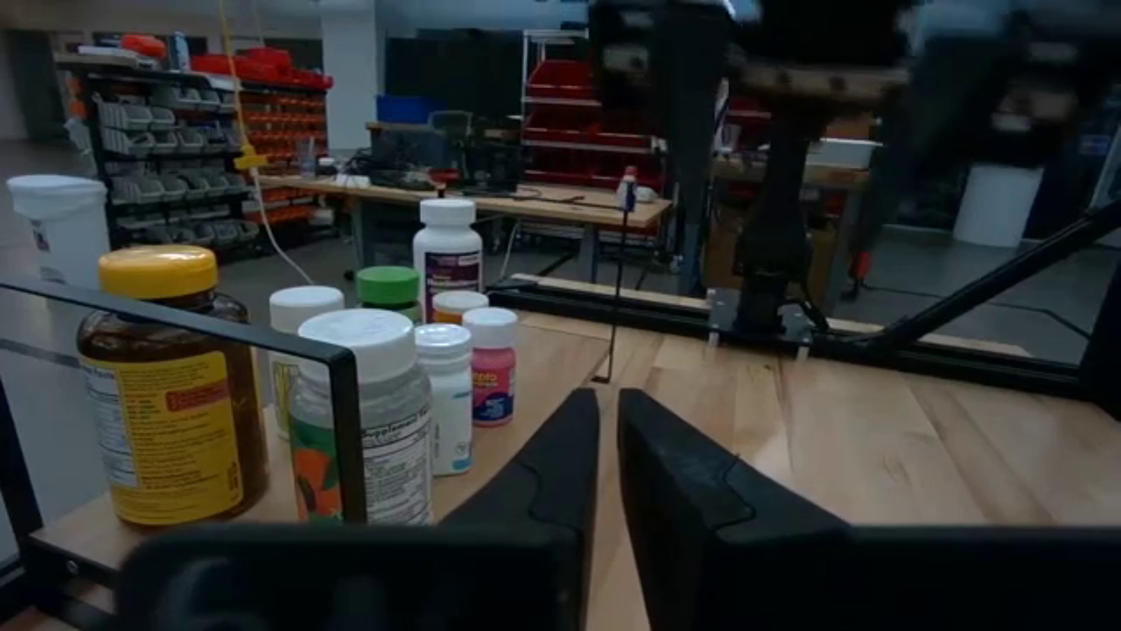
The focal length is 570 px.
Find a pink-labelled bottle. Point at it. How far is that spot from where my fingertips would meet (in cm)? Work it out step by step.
Where the fingertips would meet: at (616, 420), depth: about 11.0 cm
Pink-labelled bottle: at (493, 323), depth: about 38.7 cm
Forward = object depth - fingertip depth = 38.7 - 11.0 = 27.7 cm
Right of the fingertips: about -5.9 cm
Down from the fingertips: about -1.7 cm
Total distance = sqrt(forward^2 + right^2 + down^2) = sqrt(27.7^2 + (-5.9)^2 + (-1.7)^2) = 28.4 cm
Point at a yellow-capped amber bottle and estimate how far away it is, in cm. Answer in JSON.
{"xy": [169, 375], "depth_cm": 25.9}
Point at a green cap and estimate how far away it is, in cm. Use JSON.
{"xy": [387, 291], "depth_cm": 31.4}
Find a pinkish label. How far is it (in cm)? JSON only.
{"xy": [493, 404], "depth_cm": 41.1}
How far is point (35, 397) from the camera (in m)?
0.30
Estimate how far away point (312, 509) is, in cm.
25.8
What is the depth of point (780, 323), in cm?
71.4
